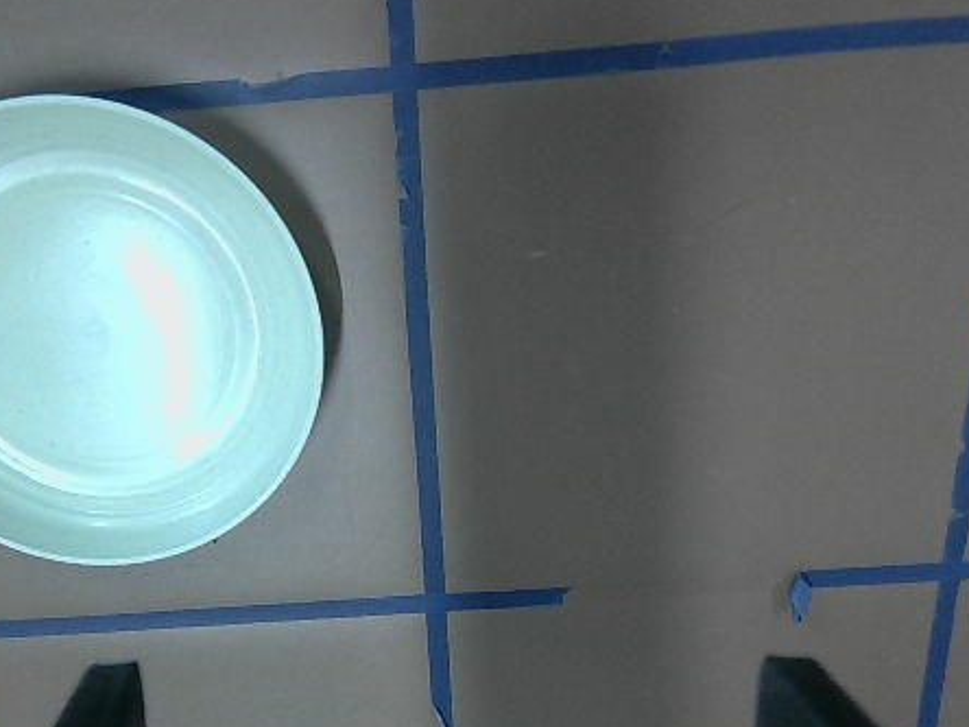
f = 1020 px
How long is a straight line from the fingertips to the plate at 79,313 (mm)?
approximately 310 mm
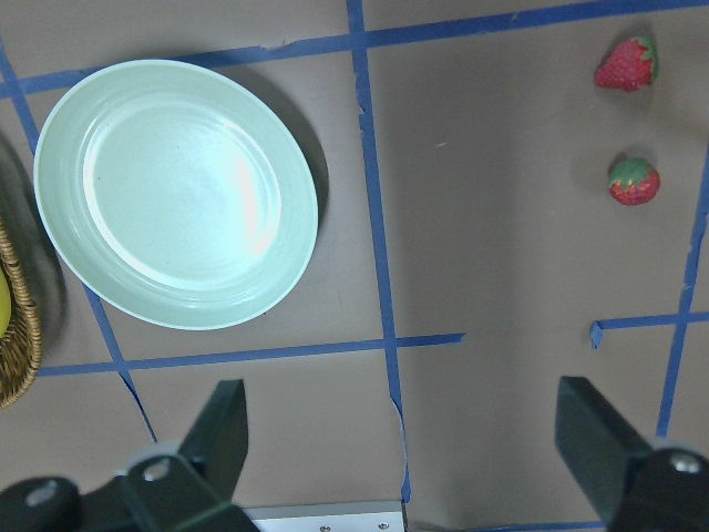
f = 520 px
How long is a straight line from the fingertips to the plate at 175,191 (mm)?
approximately 275 mm
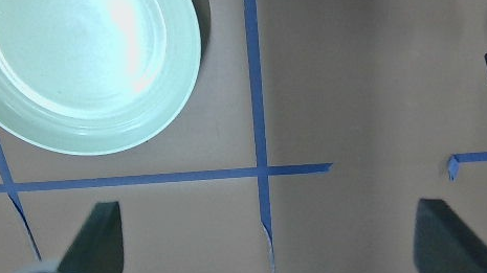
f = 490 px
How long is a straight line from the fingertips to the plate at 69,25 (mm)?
approximately 277 mm
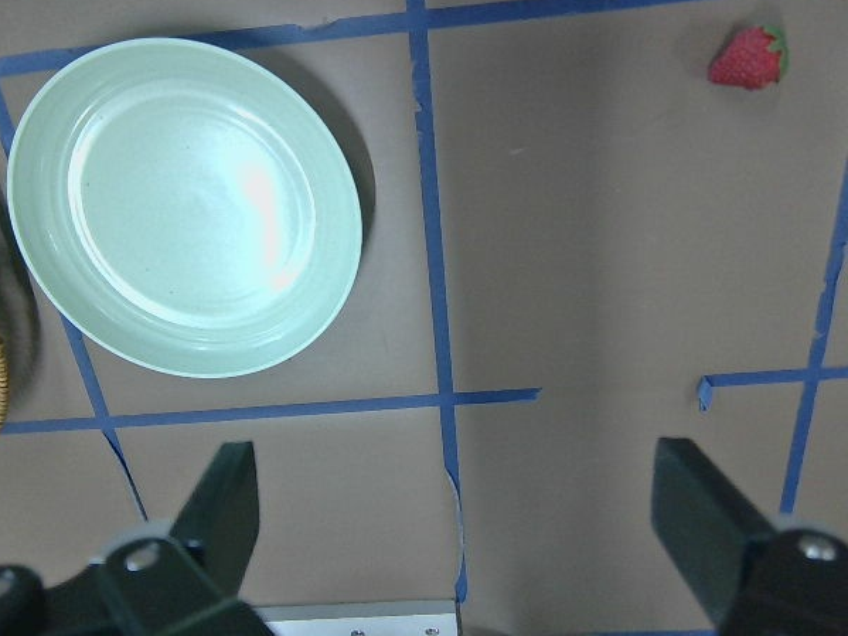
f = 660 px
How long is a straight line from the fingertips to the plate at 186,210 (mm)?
approximately 277 mm
